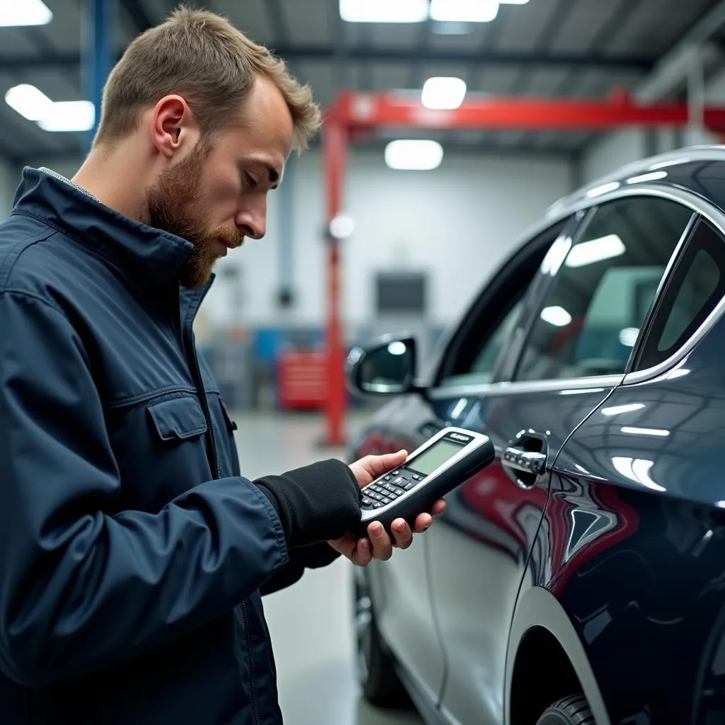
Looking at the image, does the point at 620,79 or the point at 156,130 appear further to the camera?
the point at 620,79

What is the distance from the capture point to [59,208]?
3.17ft

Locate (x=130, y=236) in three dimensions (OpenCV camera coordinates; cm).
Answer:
(-30, -16, 98)

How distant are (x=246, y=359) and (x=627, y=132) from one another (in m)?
7.37

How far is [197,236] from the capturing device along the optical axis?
108 cm

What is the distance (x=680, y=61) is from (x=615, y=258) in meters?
8.78

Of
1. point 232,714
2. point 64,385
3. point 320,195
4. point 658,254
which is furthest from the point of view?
point 320,195

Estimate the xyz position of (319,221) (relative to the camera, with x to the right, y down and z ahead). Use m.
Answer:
(-0.79, -2.59, 13.98)

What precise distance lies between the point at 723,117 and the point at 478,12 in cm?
297

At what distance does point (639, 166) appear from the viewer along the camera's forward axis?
1.50 meters

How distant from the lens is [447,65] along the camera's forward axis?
10180 mm

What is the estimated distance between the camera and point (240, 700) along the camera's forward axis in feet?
3.36

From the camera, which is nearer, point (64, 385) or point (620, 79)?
point (64, 385)

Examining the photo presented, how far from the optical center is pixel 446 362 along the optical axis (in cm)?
219

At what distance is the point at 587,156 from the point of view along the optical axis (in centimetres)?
1412

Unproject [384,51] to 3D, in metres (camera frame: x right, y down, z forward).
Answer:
(0.29, -4.06, 9.91)

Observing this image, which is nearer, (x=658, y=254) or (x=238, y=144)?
(x=238, y=144)

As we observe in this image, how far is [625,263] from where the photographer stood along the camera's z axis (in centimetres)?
179

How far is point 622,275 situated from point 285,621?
2.13 meters

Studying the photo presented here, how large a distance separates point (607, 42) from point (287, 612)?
348 inches

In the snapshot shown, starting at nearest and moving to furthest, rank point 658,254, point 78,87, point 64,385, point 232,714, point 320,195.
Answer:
point 64,385
point 232,714
point 658,254
point 78,87
point 320,195

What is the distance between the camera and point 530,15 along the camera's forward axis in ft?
28.9

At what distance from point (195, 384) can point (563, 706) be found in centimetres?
70
